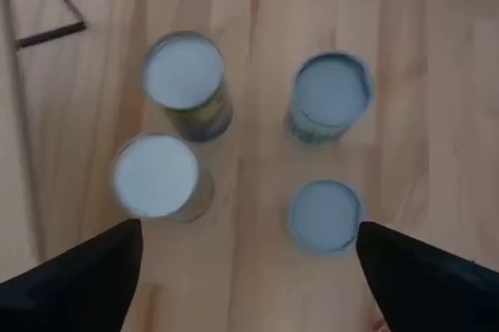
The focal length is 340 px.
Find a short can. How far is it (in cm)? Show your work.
Pixel: (162, 184)
Edges: (158, 218), (166, 135)
Apparent size = √((166 − 158)² + (218 − 135)²) = 83 px
Physical size ≈ 6.5 cm
Distance = focal length × physical size / apparent size = 340 × 6.5 / 83 = 26.6 cm
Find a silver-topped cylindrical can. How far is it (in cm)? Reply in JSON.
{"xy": [183, 78], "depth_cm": 27.3}
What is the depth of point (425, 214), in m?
0.331
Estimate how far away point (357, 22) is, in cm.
37.3
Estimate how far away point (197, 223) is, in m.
0.351
